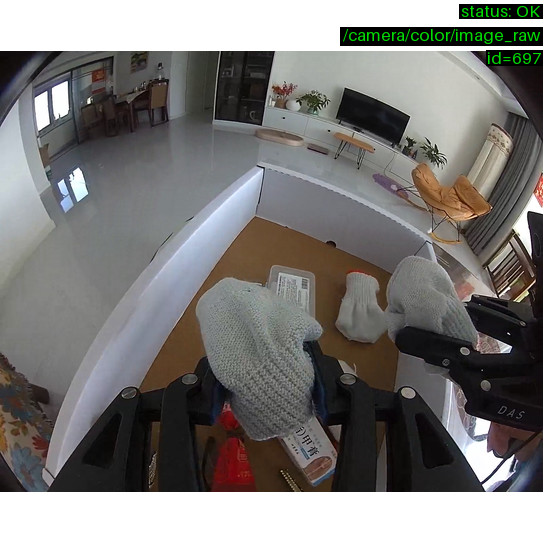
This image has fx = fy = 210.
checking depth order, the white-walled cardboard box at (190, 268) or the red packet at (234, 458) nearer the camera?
the red packet
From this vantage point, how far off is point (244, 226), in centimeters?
~30.6 cm
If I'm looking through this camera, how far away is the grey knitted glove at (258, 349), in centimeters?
~8.2 cm
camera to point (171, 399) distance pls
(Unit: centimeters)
~6.1 cm
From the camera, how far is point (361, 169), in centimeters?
~193.0 cm
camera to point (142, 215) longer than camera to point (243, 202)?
yes
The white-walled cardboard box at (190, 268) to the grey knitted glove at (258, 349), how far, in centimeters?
~14.1 cm
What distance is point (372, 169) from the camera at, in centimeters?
~202.7 cm
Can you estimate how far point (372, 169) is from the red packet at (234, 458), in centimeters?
~279.8 cm
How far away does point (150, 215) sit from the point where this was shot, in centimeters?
~106.0 cm
